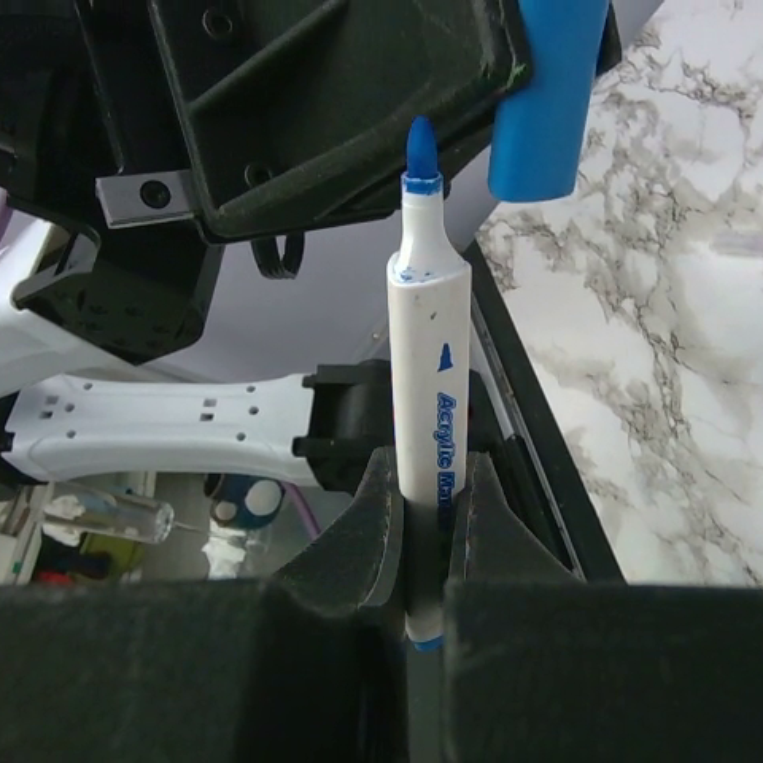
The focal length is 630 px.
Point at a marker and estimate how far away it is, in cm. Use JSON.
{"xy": [428, 274], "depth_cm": 8.5}
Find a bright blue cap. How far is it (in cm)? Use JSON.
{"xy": [542, 120], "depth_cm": 7.7}
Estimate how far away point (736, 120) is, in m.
0.41
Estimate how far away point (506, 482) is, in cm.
46.5
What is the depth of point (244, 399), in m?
0.40
